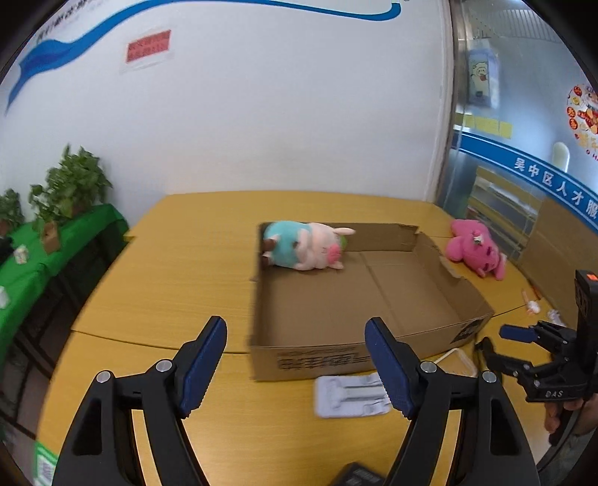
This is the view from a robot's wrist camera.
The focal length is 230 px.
<question>If I'm looking through this camera, how far away is the shallow cardboard box @ x=359, y=299 (cm)?</question>
<answer>Estimated at 44.1 centimetres.</answer>
<question>Point to a pink plush.</question>
<answer>x=475, y=247</answer>
<question>Point to the pale plastic tray, then give the depth in cm.</question>
<answer>x=350, y=396, 26.2 centimetres</answer>
<question>Give me the range from the camera to point x=307, y=146. Report lengths in cm.</question>
<answer>It's 89.5 centimetres away.</answer>
